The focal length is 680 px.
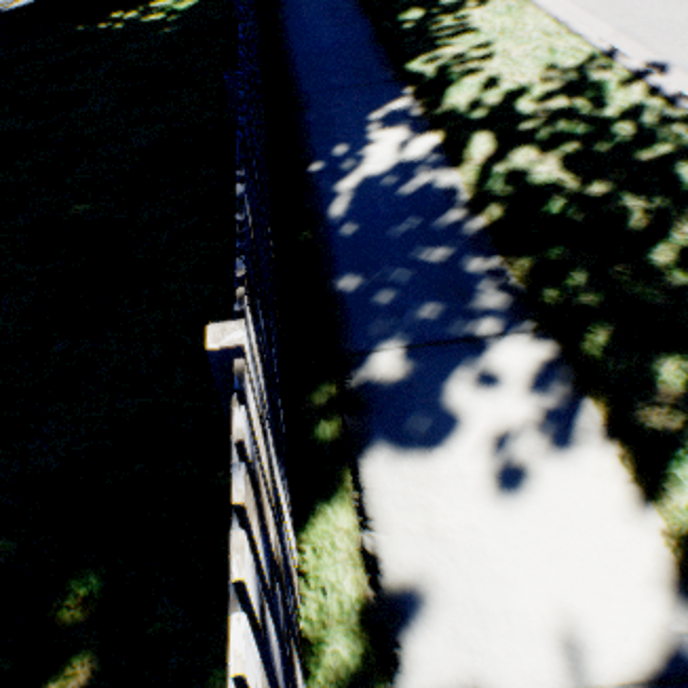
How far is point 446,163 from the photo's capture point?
5327mm

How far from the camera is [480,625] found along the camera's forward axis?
266 cm

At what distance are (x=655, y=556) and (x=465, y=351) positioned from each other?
1308mm

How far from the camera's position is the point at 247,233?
109 inches

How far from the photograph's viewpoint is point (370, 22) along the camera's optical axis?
838 cm

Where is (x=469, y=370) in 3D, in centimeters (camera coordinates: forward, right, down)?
(363, 63, 12)

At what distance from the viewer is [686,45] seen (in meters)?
6.92

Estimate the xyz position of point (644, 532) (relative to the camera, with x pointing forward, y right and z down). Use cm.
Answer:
(289, 116, 72)

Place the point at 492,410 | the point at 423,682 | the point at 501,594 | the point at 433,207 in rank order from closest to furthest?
the point at 423,682, the point at 501,594, the point at 492,410, the point at 433,207

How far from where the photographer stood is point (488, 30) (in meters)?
7.60

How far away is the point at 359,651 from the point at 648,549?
1.18 metres

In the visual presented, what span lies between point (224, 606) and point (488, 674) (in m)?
1.04

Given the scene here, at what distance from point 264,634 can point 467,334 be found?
241cm

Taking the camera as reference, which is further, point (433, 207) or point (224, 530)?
point (433, 207)

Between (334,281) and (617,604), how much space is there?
234 centimetres

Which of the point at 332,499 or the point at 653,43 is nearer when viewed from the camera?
the point at 332,499

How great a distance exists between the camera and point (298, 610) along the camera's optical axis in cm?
281

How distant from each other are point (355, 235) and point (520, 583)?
102 inches

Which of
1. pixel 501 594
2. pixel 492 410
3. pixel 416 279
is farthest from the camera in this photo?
pixel 416 279

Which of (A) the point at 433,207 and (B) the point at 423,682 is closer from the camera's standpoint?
(B) the point at 423,682

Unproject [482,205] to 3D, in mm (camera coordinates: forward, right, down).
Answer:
(4798, 952, -995)

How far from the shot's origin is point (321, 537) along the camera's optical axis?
296cm

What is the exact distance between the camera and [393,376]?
3634 mm
